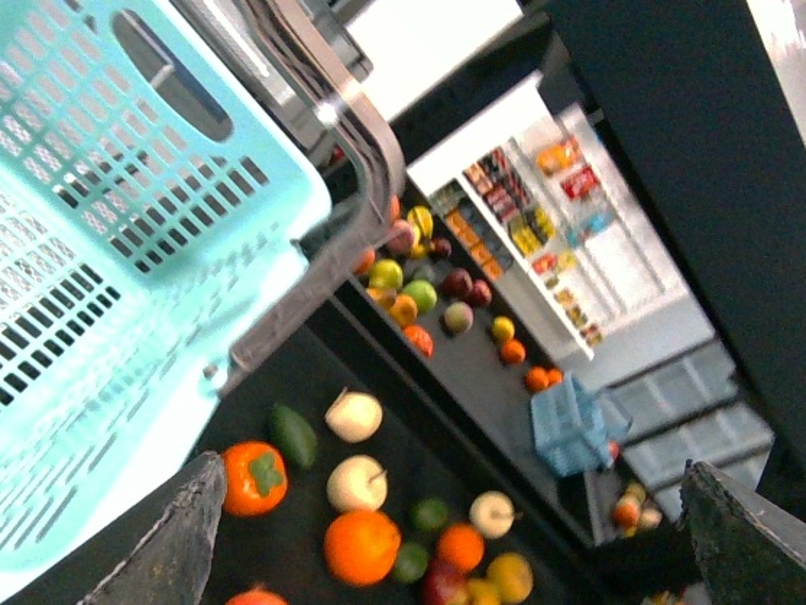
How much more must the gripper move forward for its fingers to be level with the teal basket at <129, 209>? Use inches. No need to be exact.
The teal basket at <129, 209> is 15 inches ahead.
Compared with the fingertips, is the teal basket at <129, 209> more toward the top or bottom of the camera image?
The teal basket at <129, 209> is closer to the top edge than the fingertips.
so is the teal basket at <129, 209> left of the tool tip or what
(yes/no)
yes
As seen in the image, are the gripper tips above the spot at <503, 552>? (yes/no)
Yes.
